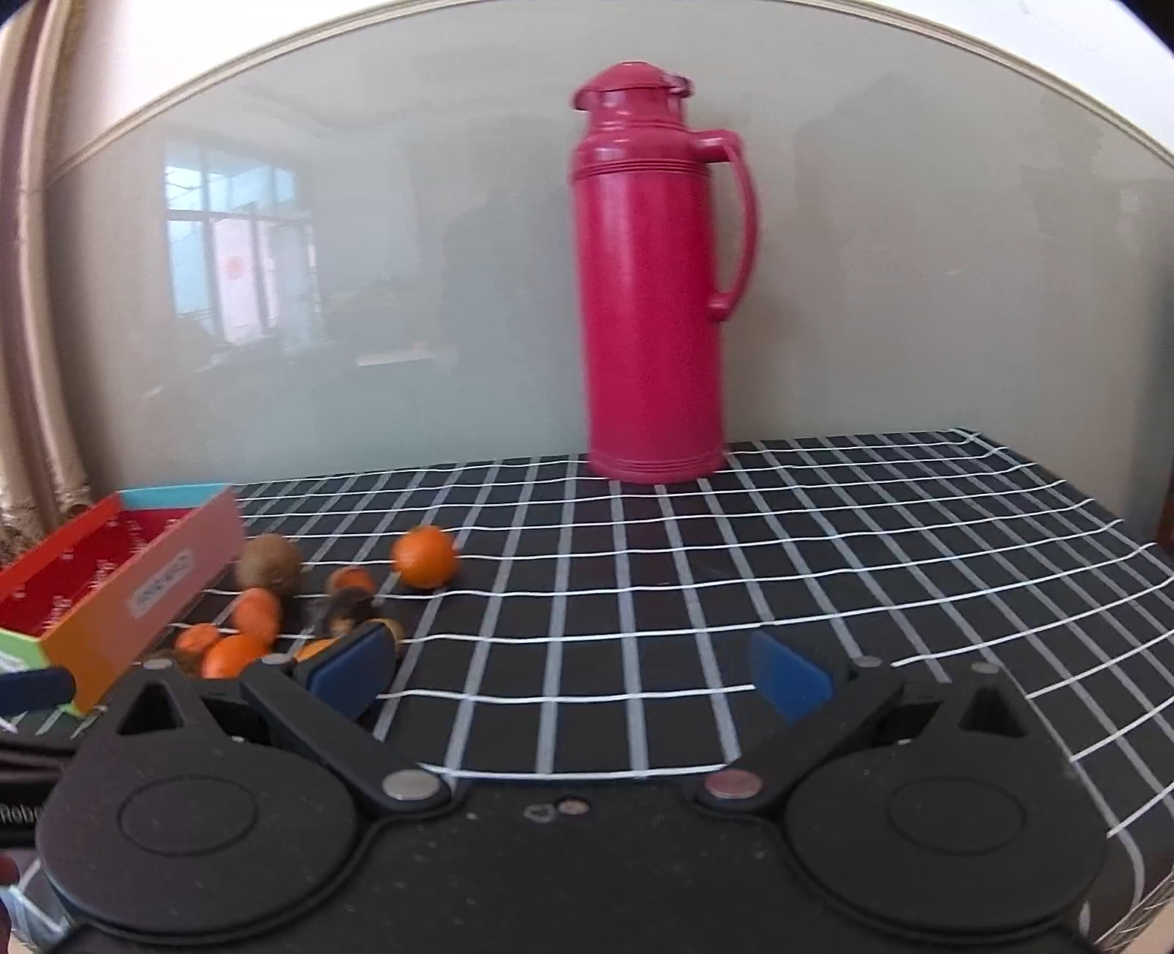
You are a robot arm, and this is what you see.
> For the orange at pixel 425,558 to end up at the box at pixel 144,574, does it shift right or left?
left
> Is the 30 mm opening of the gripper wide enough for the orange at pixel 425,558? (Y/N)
N
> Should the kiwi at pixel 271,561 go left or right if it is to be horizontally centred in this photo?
right
